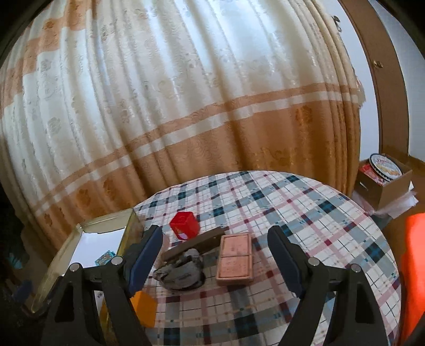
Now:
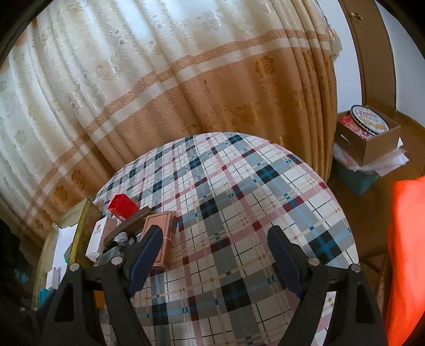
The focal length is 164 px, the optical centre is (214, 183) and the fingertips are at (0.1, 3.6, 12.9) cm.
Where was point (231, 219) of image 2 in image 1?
[306, 239]
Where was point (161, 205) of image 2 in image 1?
[229, 228]
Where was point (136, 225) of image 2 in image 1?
[206, 243]
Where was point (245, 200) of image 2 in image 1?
[314, 225]
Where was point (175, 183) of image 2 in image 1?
[240, 210]
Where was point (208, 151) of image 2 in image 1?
[269, 186]
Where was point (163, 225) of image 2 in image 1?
[245, 244]
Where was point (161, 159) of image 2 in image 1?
[217, 187]
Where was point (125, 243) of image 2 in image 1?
[199, 258]
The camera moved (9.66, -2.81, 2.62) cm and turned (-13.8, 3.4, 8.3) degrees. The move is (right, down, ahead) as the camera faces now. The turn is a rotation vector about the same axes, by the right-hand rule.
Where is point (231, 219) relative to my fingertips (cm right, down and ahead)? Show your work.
Same point in image 1: (306, 239)
Lens distortion: too large to triangulate
Depth by eye ≈ 17.0 cm
Right of the camera = (x − centre x) × depth ÷ focal length = (231 − 214) × 17.0 ÷ 164 = 1.8 cm
Down from the camera = (y − centre y) × depth ÷ focal length = (219 − 183) × 17.0 ÷ 164 = 3.7 cm
From the fingertips = (right, down, depth) − fingertips = (1.8, 3.7, 17.0) − (0.1, 3.6, 12.9) = (1.7, 0.1, 4.1) cm
Would the fingertips close on that exact spot? no
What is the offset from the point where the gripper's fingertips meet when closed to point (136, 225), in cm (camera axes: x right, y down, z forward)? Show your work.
Same point in image 1: (206, 243)
Lens distortion: too large to triangulate
Depth by eye ≈ 20.8 cm
Right of the camera ≈ -11.1 cm
Down from the camera ≈ 5.9 cm
From the fingertips = (right, down, depth) − fingertips = (-11.1, 5.9, 20.8) − (0.1, 3.6, 12.9) = (-11.2, 2.3, 7.9) cm
Would the fingertips close on that exact spot? no
